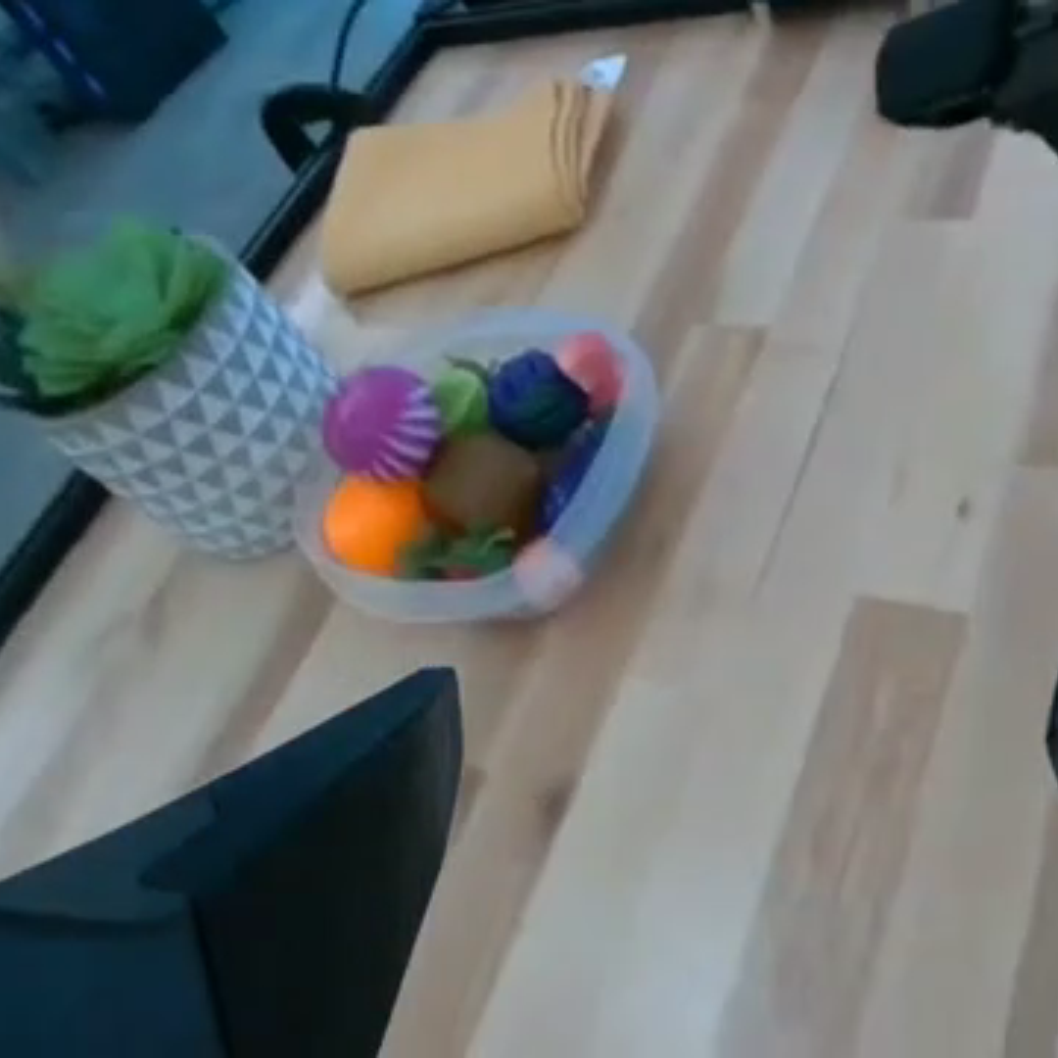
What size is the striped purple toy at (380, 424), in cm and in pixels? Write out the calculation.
Actual span ≈ 5.3 cm
Edges: (324, 424), (439, 424)
Span in the image = 439 - 324 = 115 px
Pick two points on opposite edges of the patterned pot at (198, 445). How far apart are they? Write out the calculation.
Actual span ≈ 12.0 cm
Edges: (139, 506), (320, 356)
Span in the image = √((320 - 139)² + (506 - 356)²) = 235 px
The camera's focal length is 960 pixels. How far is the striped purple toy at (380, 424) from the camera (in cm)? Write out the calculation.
Distance from the camera = focal length · actual span / span in the image = 960 · 5.3 / 115 = 44.2 cm
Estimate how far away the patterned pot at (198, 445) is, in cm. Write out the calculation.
Distance from the camera = focal length · actual span / span in the image = 960 · 12.0 / 235 = 49.0 cm
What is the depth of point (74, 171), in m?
3.179
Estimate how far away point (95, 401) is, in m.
0.446
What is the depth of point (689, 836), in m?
0.368
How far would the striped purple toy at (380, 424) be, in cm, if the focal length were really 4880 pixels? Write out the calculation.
Distance from the camera = focal length · actual span / span in the image = 4880 · 5.3 / 115 = 224.9 cm
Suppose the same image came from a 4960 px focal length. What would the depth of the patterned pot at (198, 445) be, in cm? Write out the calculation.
Distance from the camera = focal length · actual span / span in the image = 4960 · 12.0 / 235 = 253.3 cm
